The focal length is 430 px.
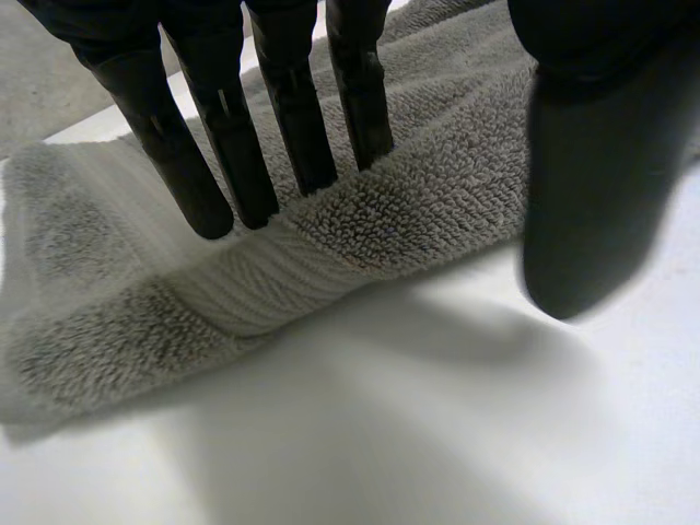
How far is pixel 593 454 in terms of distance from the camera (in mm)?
154

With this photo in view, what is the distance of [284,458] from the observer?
17.5 centimetres

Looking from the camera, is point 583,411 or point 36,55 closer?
point 583,411

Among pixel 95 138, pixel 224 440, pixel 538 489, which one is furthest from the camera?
pixel 95 138

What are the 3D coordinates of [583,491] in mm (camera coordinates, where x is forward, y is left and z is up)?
(147, -80, -78)

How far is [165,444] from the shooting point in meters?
0.192

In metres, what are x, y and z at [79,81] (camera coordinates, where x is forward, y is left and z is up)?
(0.558, 0.357, 0.243)

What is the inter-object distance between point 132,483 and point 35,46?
574mm

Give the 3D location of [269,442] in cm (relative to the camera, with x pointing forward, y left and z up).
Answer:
(18.1, 3.5, -7.5)

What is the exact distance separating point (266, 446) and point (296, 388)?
2.7cm

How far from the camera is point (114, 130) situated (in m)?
0.510

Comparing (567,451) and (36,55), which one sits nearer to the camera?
(567,451)

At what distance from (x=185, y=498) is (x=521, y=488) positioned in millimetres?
131

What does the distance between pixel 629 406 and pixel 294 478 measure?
13.2 cm

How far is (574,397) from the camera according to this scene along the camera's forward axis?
168 millimetres

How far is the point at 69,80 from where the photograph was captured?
0.551 meters

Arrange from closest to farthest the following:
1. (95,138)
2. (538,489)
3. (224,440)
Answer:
(538,489), (224,440), (95,138)

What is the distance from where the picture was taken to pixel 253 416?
19.1cm

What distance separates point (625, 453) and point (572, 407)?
0.022 m

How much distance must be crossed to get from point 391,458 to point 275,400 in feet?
0.191

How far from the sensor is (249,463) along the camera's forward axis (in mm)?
178

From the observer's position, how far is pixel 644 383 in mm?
166

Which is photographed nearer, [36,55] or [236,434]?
[236,434]
